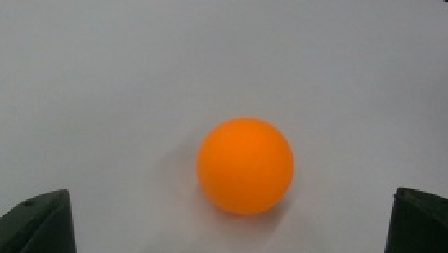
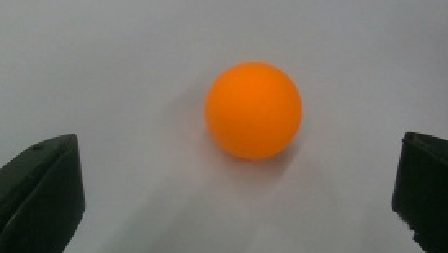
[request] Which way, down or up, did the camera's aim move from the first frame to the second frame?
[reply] Down
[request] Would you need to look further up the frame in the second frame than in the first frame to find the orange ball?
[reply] Yes
